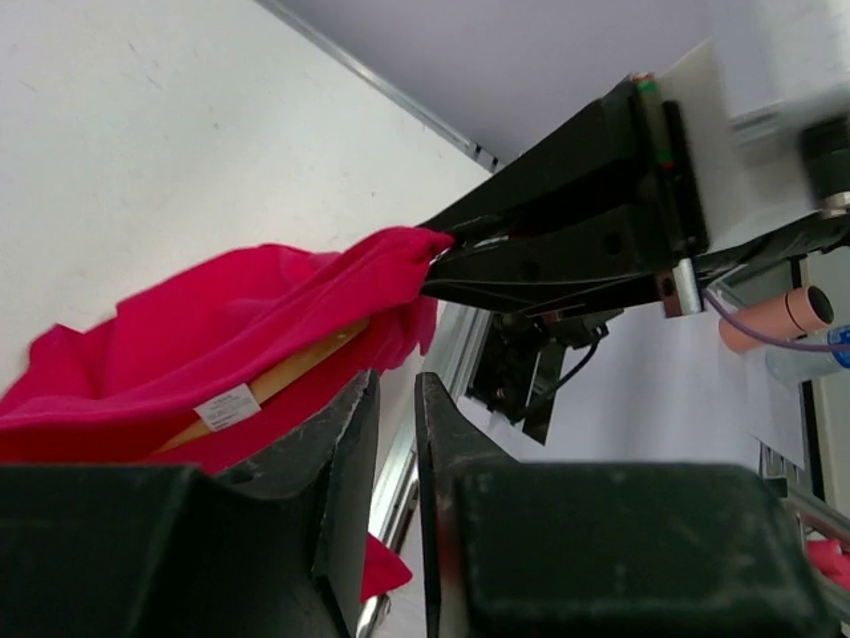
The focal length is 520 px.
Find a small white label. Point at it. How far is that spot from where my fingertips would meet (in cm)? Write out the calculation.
Where the fingertips would meet: pixel (396, 382), depth ~ 14.9 cm
Small white label: pixel (229, 408), depth ~ 23.2 cm
Forward = object depth - fingertip depth = 23.2 - 14.9 = 8.3 cm
Right of the fingertips ~ -7.8 cm
Down from the fingertips ~ 2.1 cm
Distance = sqrt(forward**2 + right**2 + down**2) = sqrt(8.3**2 + (-7.8)**2 + 2.1**2) = 11.6 cm
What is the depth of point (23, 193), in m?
0.414
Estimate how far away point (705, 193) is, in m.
0.160
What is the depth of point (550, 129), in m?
0.697
